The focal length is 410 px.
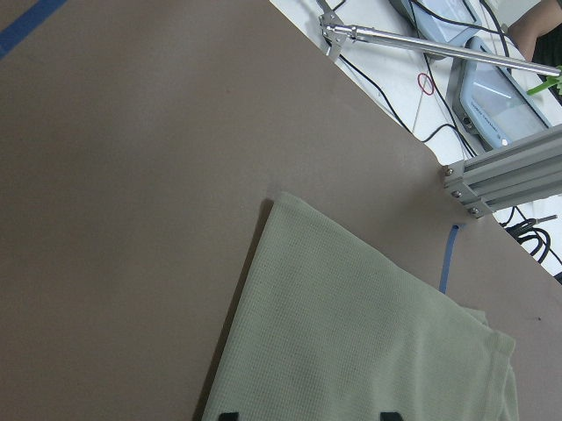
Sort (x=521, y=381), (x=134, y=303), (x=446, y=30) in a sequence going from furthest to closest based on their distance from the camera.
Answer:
(x=446, y=30) → (x=521, y=381) → (x=134, y=303)

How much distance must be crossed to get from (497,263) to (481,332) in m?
0.097

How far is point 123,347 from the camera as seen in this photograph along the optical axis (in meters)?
0.224

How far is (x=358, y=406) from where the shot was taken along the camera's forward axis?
0.305 meters

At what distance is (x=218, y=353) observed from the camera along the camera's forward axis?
255mm

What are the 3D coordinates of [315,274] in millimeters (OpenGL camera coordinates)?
(26, -48, -314)

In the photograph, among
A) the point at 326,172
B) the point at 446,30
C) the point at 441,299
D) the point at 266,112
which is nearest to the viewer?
the point at 266,112

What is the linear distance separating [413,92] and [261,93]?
1.386 ft

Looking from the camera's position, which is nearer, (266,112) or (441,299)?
(266,112)

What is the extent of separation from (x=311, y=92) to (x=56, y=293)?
0.260m

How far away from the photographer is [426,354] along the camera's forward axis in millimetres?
362

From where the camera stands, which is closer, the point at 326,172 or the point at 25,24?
the point at 25,24

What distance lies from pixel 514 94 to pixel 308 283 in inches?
30.86

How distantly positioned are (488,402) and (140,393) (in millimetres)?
339

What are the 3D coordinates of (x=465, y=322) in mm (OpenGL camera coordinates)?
(185, -110, -410)

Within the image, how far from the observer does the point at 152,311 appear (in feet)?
0.782

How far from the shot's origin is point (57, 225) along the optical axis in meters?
0.222

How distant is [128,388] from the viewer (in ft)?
0.723

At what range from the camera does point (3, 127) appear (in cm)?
21.9

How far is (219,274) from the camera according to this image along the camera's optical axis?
270mm

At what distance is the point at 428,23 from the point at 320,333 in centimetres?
61.8

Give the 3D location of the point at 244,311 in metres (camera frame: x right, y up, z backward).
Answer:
(-0.024, -0.066, -0.271)
